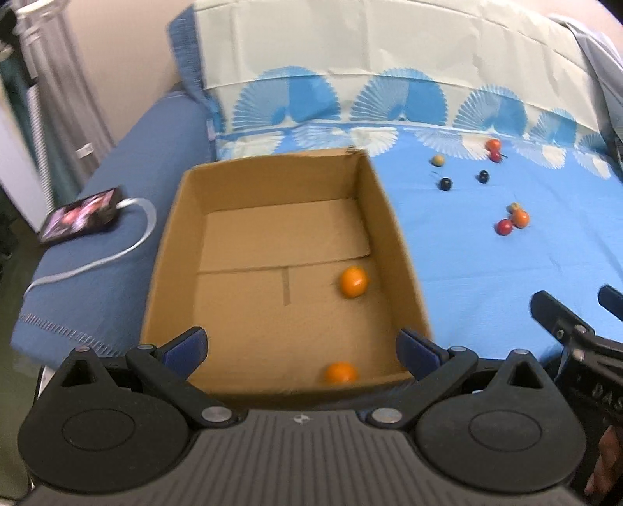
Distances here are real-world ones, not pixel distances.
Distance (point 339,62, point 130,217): 58 cm.
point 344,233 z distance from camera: 45 cm.
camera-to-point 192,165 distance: 52 cm.
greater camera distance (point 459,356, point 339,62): Point 339,62.
